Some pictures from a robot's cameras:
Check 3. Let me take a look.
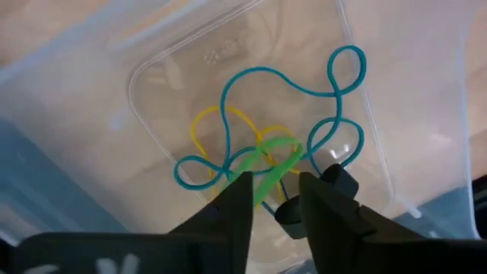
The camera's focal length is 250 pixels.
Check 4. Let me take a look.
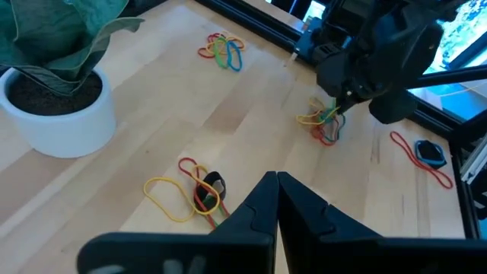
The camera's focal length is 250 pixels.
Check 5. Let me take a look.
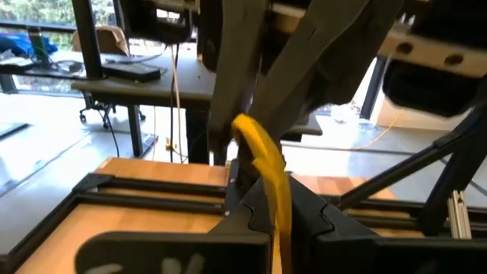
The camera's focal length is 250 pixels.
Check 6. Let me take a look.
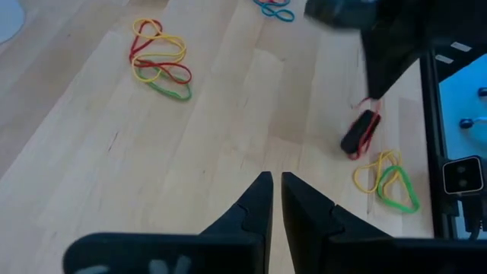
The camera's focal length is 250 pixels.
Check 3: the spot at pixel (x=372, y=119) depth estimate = 6 inches
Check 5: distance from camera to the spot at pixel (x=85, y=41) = 29 inches
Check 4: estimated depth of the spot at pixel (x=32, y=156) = 11 inches
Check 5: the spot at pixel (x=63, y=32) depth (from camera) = 113 inches
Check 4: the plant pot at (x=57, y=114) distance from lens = 10 inches
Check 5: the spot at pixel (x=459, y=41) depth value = 4 inches
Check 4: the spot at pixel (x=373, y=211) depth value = 15 inches
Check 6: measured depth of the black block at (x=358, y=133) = 12 inches
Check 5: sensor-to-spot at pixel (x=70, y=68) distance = 64 inches
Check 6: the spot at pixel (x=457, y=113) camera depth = 63 inches
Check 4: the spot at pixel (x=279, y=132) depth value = 17 inches
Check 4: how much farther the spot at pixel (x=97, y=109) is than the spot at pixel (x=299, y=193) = 7 inches
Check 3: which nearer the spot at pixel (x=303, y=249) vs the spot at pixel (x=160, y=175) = The spot at pixel (x=160, y=175)
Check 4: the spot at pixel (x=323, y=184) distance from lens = 15 inches
